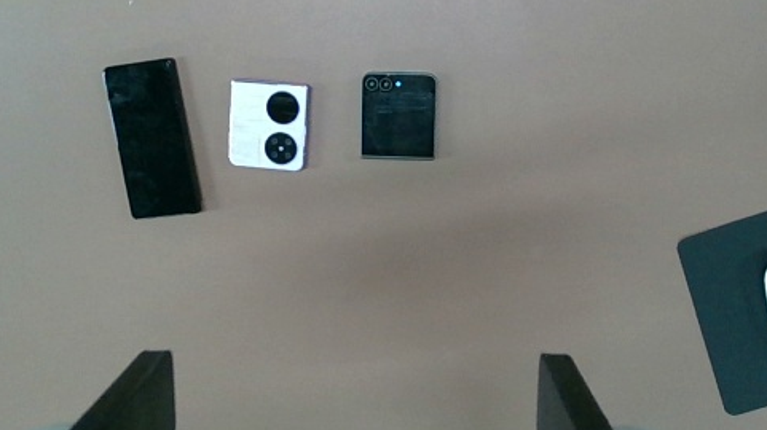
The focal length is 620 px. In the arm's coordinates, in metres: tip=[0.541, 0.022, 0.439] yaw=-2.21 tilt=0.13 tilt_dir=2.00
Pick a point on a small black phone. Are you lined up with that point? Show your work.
Small black phone: pixel (397, 115)
Going straight down, the gripper lands at: (415, 105)
Gap right in the picture ≈ -0.017 m
Gap up in the picture ≈ -0.009 m
Picture right, in the arm's axes = (cos(yaw), sin(yaw)) = (cos(-2.21), sin(-2.21)) = (-0.597, -0.803)
Picture up, in the arm's axes = (-sin(yaw), cos(yaw)) = (0.803, -0.597)
Move = gap right × picture right + gap up × picture up = -0.017 × (-0.597, -0.803) + (-0.009) × (0.803, -0.597) = (0.003, 0.019) m
Target = tip + move = (0.541, 0.022) + (0.003, 0.019) = (0.544, 0.041) m
Distance to move = √(0.003² + 0.019²) = 0.019 m
Lined up (within 0.02 m)? 0.019 < 0.02, so yes
